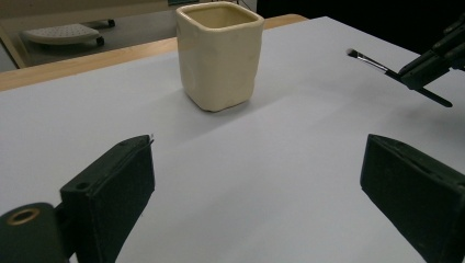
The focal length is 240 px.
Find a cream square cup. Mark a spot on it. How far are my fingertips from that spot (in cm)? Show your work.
Where the fingertips would meet: pixel (254, 145), depth: about 11.2 cm
Cream square cup: pixel (225, 86), depth: about 27.5 cm
Ahead = object depth - fingertip depth = 27.5 - 11.2 = 16.3 cm
Right of the fingertips: about -1.8 cm
Down from the fingertips: about -5.9 cm
Total distance = sqrt(ahead^2 + right^2 + down^2) = sqrt(16.3^2 + (-1.8)^2 + (-5.9)^2) = 17.4 cm
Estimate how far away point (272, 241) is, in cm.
19.2
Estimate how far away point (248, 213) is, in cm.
20.9
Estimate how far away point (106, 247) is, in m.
0.064
